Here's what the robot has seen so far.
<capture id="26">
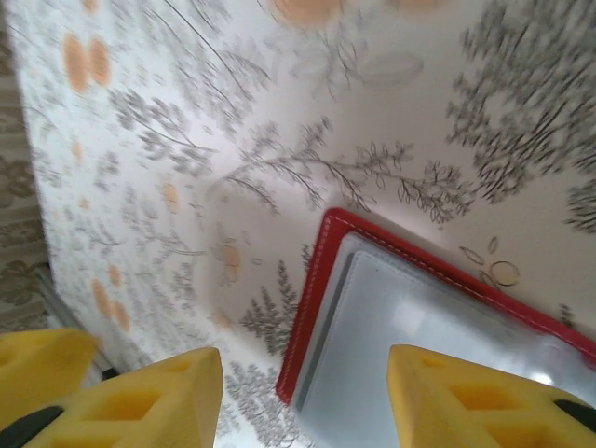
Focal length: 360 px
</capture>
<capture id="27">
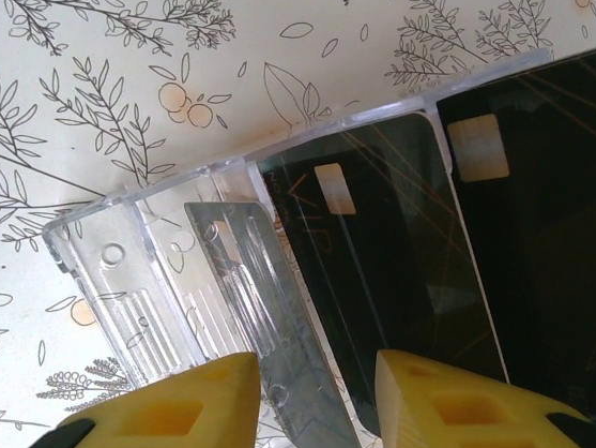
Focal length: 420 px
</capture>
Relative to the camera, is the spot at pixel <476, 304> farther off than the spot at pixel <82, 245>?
No.
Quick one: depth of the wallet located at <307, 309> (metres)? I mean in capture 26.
0.157
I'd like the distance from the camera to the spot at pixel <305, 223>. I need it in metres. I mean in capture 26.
0.148
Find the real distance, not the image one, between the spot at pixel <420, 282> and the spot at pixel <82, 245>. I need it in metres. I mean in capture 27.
0.113
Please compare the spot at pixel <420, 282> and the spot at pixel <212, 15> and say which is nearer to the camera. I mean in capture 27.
spot at pixel <420, 282>
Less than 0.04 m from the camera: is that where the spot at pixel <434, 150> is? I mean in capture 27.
No.
